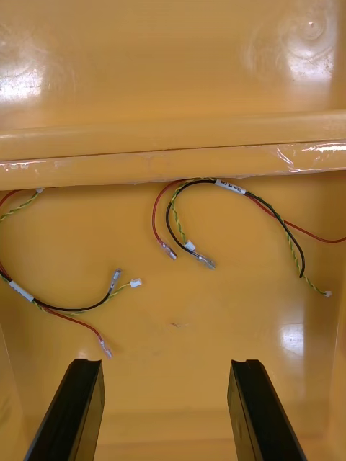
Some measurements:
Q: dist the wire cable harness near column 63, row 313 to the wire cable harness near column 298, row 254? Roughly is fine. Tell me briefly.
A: About 21 cm.
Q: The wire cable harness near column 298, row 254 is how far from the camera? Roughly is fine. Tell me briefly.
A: 23 cm.
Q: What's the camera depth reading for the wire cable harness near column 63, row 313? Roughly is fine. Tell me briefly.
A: It's about 25 cm away.
